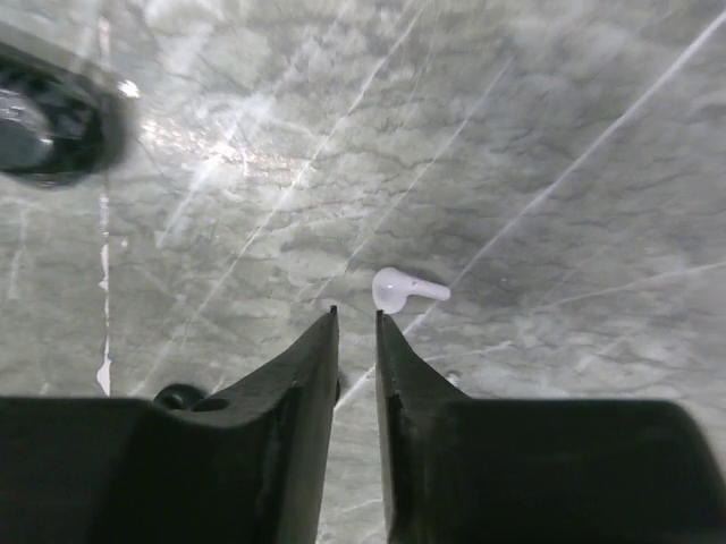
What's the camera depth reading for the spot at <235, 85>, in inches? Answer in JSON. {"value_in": 6.0}
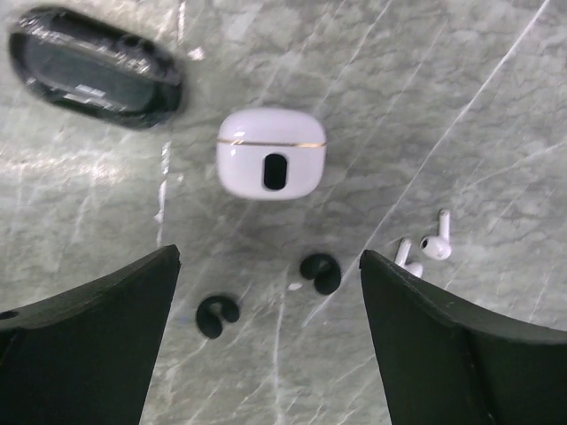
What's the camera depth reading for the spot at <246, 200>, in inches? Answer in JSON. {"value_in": 7.6}
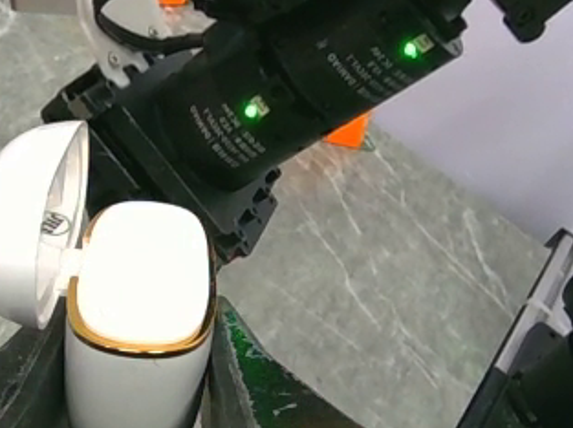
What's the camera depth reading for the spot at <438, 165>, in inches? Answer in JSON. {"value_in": 32.2}
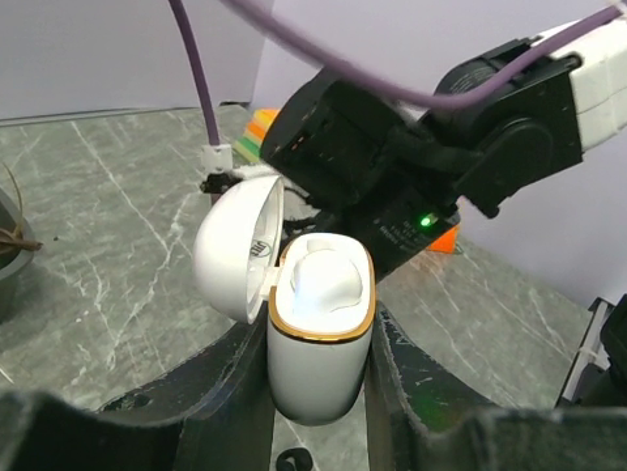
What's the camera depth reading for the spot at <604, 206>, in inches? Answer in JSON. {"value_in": 27.0}
